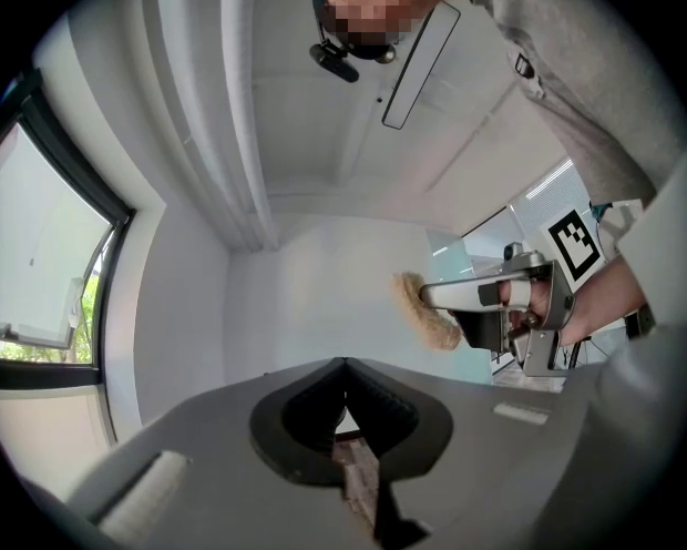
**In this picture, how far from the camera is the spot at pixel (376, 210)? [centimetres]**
~205 cm

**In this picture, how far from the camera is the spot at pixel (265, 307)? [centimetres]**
~145 cm

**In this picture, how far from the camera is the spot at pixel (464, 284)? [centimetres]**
~13 cm

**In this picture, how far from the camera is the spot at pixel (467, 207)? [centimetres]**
~202 cm

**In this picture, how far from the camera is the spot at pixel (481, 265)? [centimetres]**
~213 cm

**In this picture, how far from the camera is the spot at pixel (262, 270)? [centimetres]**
~156 cm

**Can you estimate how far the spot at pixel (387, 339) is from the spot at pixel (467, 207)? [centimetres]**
~217 cm

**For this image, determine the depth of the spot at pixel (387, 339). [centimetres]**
~153 cm

